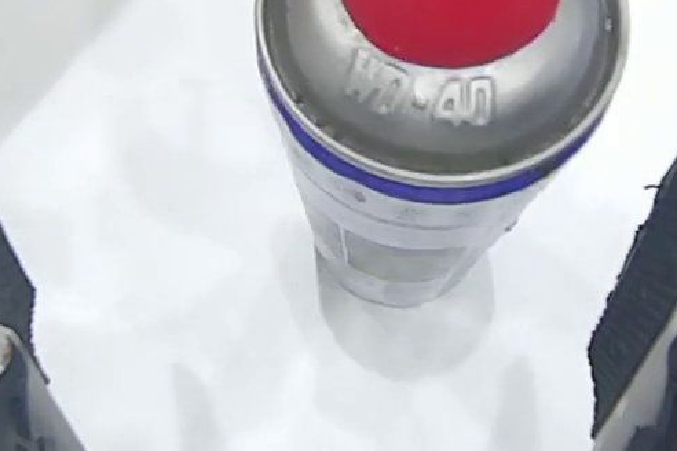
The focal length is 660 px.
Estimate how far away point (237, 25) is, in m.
0.287
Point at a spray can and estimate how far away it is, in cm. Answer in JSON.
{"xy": [441, 17], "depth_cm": 8.4}
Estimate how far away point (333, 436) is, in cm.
23.0
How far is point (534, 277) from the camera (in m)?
0.246
